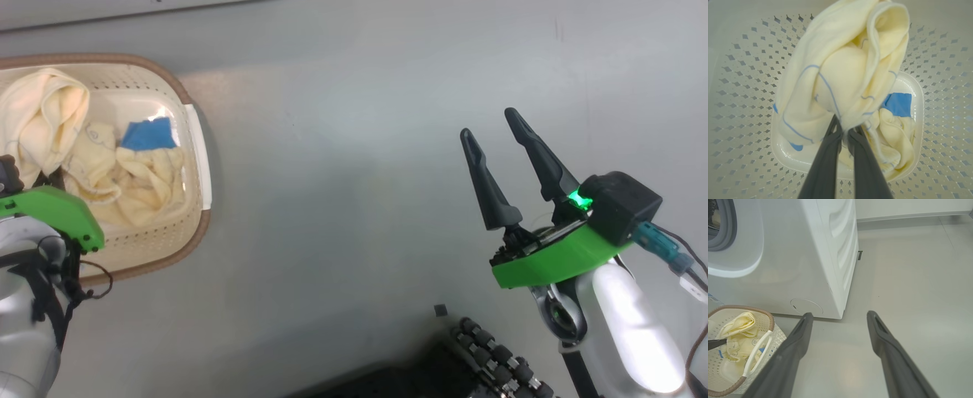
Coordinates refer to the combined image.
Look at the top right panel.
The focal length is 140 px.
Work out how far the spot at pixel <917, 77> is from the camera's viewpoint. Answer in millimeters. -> It's about 178 millimeters away.
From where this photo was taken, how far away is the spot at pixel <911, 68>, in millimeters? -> About 177 millimeters from the camera.
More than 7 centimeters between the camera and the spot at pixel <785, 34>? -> Yep
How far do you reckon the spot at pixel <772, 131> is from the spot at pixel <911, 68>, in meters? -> The distance is about 0.230 meters.
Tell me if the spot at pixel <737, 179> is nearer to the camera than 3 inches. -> Nope
